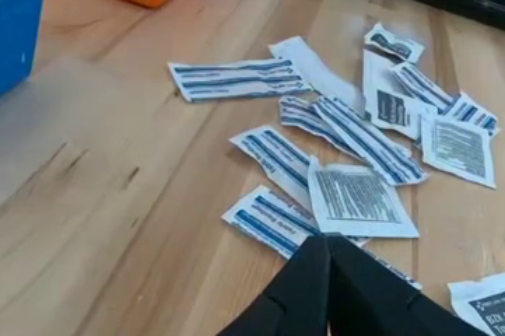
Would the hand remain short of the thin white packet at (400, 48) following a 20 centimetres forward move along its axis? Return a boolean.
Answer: True
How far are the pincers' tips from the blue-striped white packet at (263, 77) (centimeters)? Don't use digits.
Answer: Twenty-one centimetres
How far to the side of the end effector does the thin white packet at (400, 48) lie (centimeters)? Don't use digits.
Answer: Right by nine centimetres
